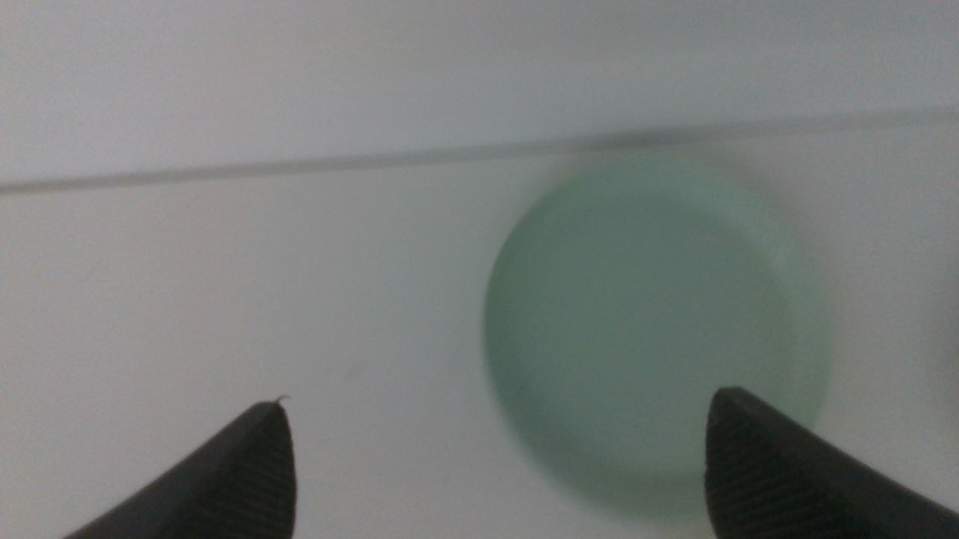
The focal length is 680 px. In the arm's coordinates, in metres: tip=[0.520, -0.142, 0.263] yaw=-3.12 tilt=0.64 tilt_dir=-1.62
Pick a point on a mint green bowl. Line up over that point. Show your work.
Mint green bowl: pixel (654, 298)
Spot straight below the gripper: (473, 443)
Gap right in the image: about 0.104 m
Gap up in the image: about 0.075 m
Image right, in the arm's axes = (cos(yaw), sin(yaw)) = (cos(-3.12), sin(-3.12)) = (-1.000, -0.022)
Image up, in the arm's axes = (-sin(yaw), cos(yaw)) = (0.022, -1.000)
Move = gap right * image right + gap up * image up = 0.104 * (-1.000, -0.022) + 0.075 * (0.022, -1.000) = (-0.102, -0.077) m
New position = tip + move = (0.520, -0.142) + (-0.102, -0.077) = (0.418, -0.219) m
Distance to move = sqrt((-0.102)^2 + (-0.077)^2) = 0.128 m
Lined up before the move (within 0.02 m)? 0.128 >= 0.02, so no
